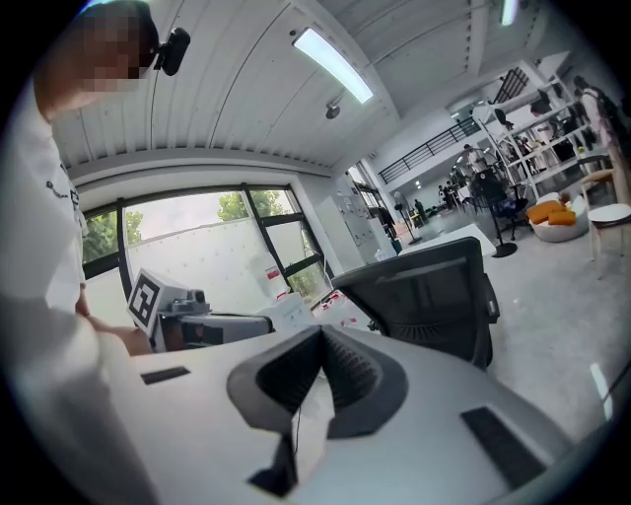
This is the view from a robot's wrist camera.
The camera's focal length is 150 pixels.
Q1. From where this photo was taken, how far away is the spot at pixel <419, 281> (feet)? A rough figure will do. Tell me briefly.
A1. Around 1 foot.

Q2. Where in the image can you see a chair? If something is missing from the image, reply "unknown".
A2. <429, 297>

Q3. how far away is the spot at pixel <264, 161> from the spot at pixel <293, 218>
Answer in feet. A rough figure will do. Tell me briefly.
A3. ~3 feet

